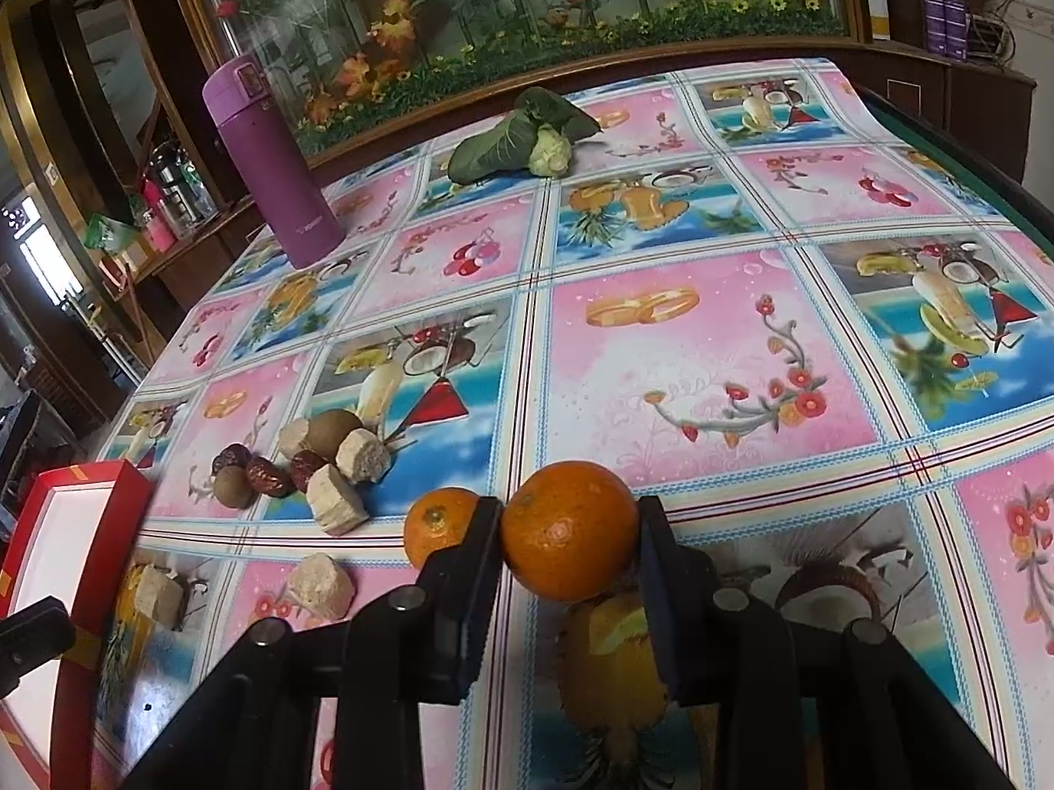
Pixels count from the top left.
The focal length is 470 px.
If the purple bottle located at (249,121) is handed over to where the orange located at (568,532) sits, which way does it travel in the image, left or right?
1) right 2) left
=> 1
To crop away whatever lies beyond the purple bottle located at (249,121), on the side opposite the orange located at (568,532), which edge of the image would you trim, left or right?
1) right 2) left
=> 2
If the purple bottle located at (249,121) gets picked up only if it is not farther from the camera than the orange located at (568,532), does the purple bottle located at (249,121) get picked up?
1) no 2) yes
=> 1
